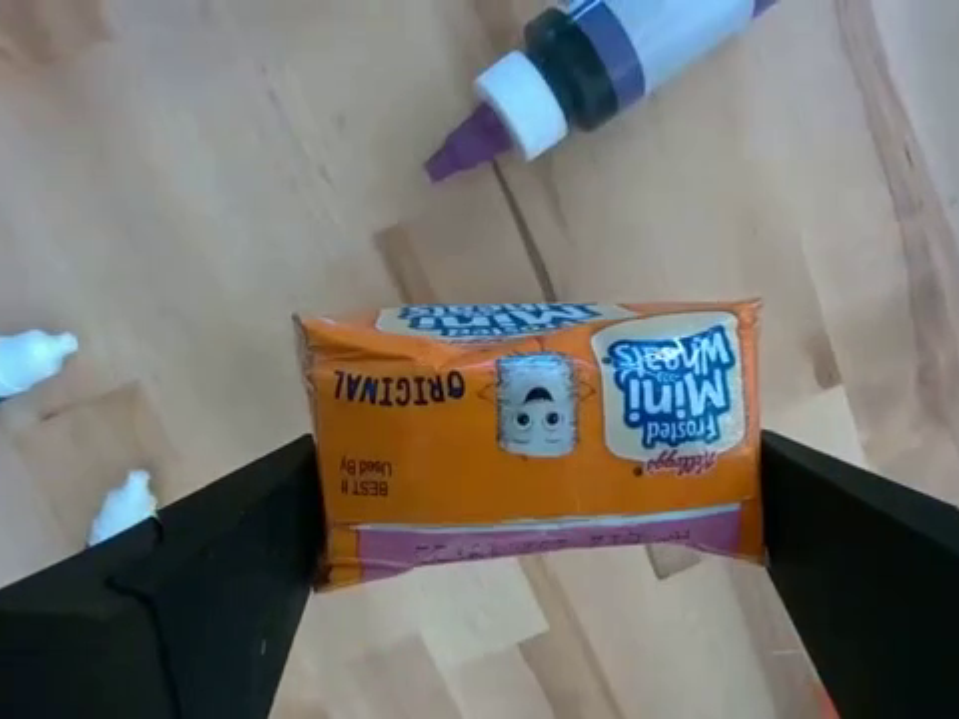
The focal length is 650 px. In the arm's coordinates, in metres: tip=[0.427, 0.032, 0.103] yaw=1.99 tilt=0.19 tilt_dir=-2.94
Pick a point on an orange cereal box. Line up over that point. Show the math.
Orange cereal box: pixel (540, 428)
Spot straight below the gripper: (554, 468)
Gap right in the image ≈ -0.005 m
Gap up in the image ≈ 0.013 m
Image right, in the arm's axes = (cos(yaw), sin(yaw)) = (cos(1.99), sin(1.99)) = (-0.407, 0.913)
Image up, in the arm's axes = (-sin(yaw), cos(yaw)) = (-0.913, -0.407)
Move = gap right × image right + gap up × image up = -0.005 × (-0.407, 0.913) + 0.013 × (-0.913, -0.407) = (-0.010, -0.010) m
Target = tip + move = (0.427, 0.032) + (-0.010, -0.010) = (0.417, 0.022) m
Distance to move = √((-0.010)² + (-0.010)²) = 0.014 m
Lined up already (within 0.02 m)? 0.014 < 0.02, so yes
